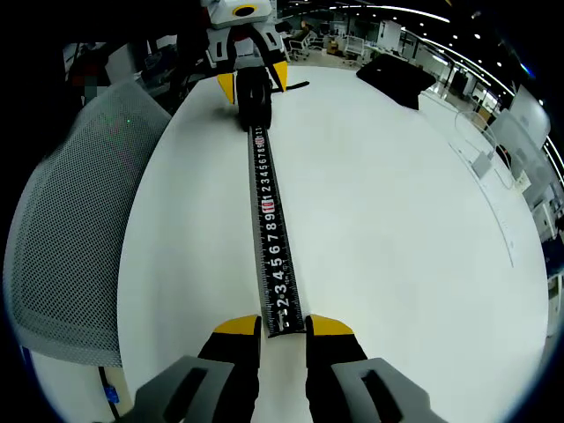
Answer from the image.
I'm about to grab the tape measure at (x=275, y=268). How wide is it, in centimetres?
The tape measure at (x=275, y=268): about 3 cm.
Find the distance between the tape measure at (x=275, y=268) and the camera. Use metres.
0.14 m, roughly.
